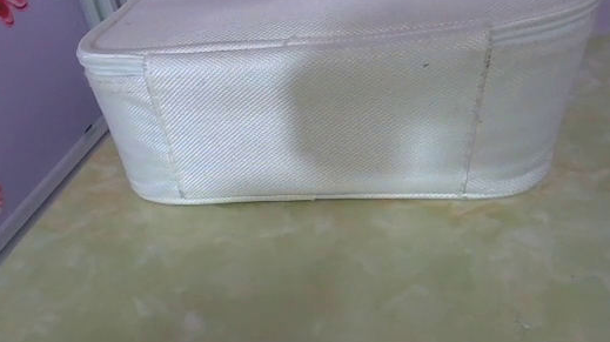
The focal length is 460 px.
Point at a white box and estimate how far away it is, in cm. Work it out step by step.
Position in the image: (257, 78)
Opposite edges: (88, 79), (574, 79)
Span in the image = 574 - 88 = 486 px
True span ~ 23.5 cm
Depth = focal length * true span / span in the image = 460 * 23.5 / 486 = 22.2 cm
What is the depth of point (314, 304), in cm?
20.7
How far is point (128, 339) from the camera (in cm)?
21.1
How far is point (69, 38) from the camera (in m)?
0.445
